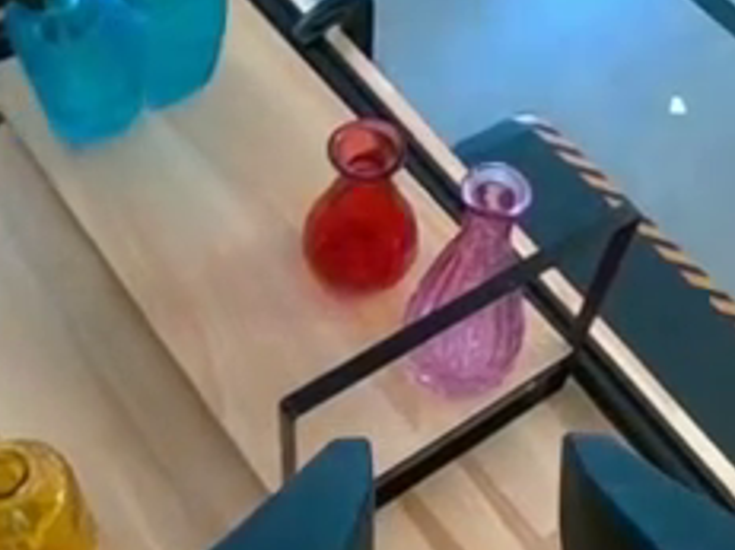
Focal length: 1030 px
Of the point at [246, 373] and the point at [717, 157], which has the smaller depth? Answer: The point at [246, 373].
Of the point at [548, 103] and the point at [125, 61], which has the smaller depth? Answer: The point at [125, 61].
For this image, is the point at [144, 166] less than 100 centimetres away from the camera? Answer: Yes.
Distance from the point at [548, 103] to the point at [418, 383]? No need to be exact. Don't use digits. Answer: One hundred fifty centimetres.
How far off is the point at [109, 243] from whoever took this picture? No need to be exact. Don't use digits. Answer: Sixty-four centimetres.
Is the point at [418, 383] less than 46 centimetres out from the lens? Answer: No.
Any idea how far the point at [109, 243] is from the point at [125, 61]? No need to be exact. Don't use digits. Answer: Twelve centimetres.
